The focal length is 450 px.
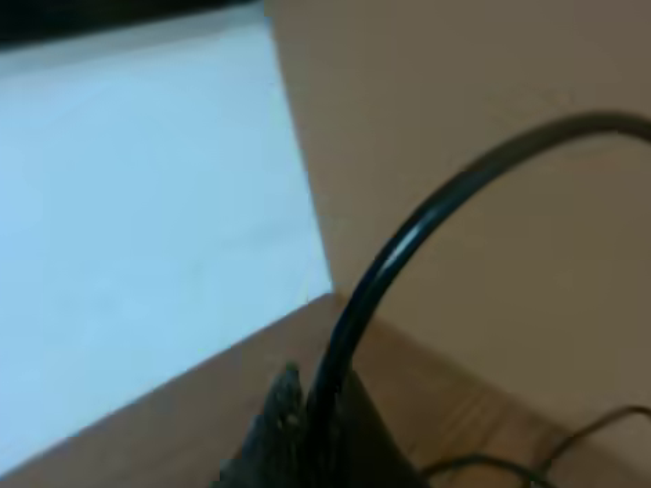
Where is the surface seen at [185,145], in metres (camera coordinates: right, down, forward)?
(-0.151, -0.106, 0.477)

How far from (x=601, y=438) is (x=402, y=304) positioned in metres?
0.22

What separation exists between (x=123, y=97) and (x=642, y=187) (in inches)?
17.03

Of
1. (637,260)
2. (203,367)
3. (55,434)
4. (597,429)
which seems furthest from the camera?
(203,367)

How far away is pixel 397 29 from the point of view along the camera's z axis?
0.37m

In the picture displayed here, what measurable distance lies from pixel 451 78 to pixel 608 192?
0.458 feet

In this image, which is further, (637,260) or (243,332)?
(243,332)

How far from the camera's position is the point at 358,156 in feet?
1.57

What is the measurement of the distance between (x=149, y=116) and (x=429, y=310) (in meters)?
0.36

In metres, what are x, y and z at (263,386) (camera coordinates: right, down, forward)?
(-0.073, 0.166, 0.521)

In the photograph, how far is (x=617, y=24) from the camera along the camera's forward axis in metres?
0.26

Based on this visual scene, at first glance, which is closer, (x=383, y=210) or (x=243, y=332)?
(x=383, y=210)

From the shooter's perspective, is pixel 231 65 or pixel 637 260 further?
pixel 231 65

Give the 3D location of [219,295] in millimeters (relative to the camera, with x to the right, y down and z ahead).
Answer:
(-131, 62, 545)

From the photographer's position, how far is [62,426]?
46.6 centimetres

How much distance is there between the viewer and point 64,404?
1.514 ft

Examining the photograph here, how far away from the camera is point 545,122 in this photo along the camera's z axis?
311 millimetres

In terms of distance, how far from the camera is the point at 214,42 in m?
0.47

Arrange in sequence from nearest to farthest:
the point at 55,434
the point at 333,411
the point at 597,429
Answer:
the point at 333,411, the point at 597,429, the point at 55,434

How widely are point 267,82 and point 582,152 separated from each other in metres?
0.34

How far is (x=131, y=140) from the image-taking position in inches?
17.39

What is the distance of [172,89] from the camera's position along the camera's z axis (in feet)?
1.49

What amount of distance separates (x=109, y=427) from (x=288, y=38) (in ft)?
1.55
